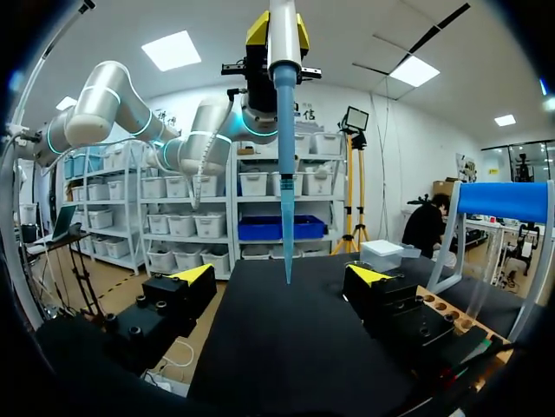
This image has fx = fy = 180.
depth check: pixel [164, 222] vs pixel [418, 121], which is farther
Pixel [418, 121].

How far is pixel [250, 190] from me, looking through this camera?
1.80 meters.

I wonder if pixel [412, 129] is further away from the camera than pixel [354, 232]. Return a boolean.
True

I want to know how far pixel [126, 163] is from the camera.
1.58 meters.

